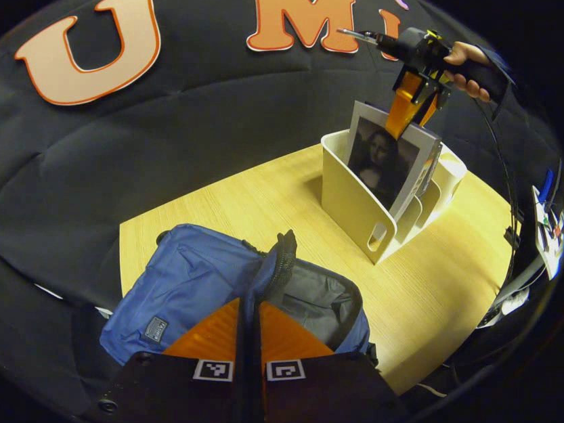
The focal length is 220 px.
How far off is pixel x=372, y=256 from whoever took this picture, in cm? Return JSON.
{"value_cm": 41.9}
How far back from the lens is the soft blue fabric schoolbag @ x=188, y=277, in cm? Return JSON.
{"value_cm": 31.4}
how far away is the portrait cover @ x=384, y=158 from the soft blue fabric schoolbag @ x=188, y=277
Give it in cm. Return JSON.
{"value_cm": 39.2}
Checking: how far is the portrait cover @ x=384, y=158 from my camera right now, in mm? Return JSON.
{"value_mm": 324}
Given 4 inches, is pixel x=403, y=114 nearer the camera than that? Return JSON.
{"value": false}
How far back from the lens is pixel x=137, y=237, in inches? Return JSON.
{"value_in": 19.0}
